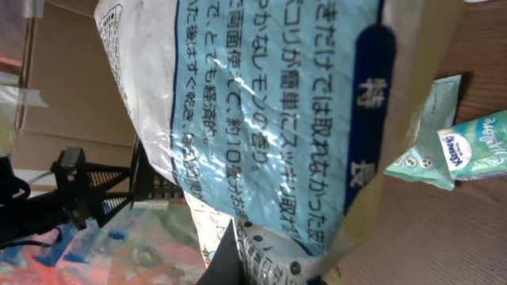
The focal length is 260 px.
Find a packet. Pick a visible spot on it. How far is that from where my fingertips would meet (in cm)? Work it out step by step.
Where the fingertips would meet: pixel (250, 235), depth ≈ 9.5 cm
Packet: pixel (472, 141), depth ≈ 23.4 cm
Forward = object depth - fingertip depth = 23.4 - 9.5 = 13.9 cm
Right of the fingertips ≈ 20.4 cm
Down from the fingertips ≈ -3.5 cm
Total distance = √(forward² + right² + down²) = √(13.9² + 20.4² + (-3.5)²) = 24.9 cm
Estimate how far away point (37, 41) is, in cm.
74.5
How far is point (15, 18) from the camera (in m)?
0.725
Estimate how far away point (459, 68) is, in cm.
28.2
